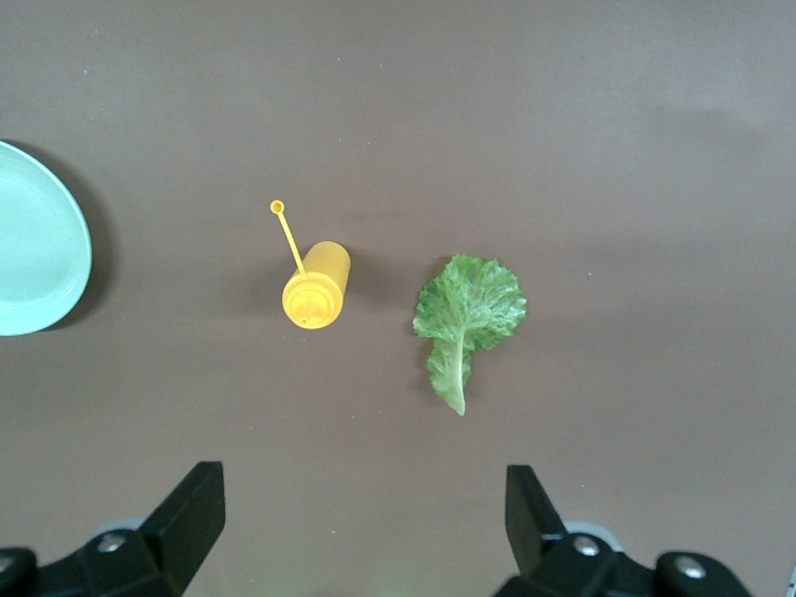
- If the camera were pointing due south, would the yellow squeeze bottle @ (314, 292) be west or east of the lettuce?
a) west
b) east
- b
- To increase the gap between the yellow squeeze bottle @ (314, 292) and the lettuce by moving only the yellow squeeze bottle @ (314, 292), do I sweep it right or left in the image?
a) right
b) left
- b
